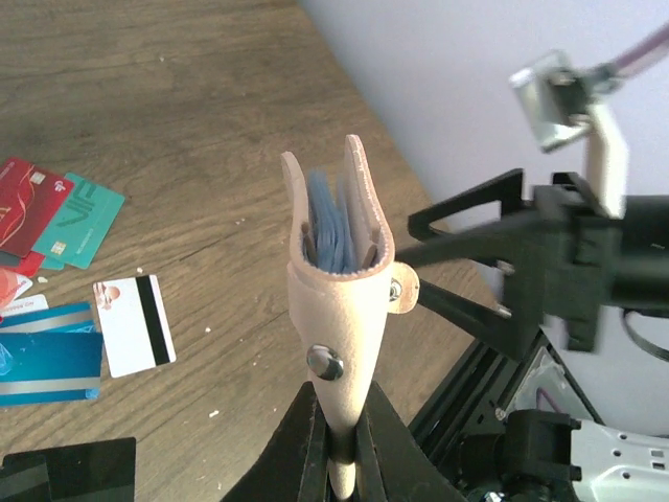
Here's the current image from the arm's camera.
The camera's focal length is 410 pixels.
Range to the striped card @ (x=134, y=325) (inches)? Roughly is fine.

14 in

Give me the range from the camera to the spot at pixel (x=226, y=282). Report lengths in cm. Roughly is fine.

43 cm

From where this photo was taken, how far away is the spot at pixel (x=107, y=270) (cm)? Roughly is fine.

37 cm

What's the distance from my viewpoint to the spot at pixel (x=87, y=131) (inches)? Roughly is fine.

16 in

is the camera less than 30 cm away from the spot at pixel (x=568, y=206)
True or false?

True

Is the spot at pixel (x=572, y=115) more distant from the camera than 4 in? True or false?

True

